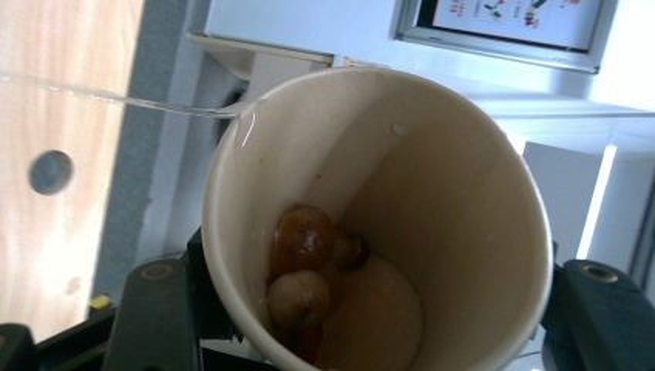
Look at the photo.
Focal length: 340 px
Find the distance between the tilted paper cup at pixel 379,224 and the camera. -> 15.9 centimetres, roughly.
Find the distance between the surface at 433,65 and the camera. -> 138.8 centimetres, roughly.
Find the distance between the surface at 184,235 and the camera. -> 183.3 centimetres, roughly.
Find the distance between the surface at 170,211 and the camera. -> 165.1 centimetres, roughly.
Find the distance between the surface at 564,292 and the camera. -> 6.7 centimetres, roughly.
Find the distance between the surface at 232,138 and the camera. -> 8.2 centimetres, roughly.
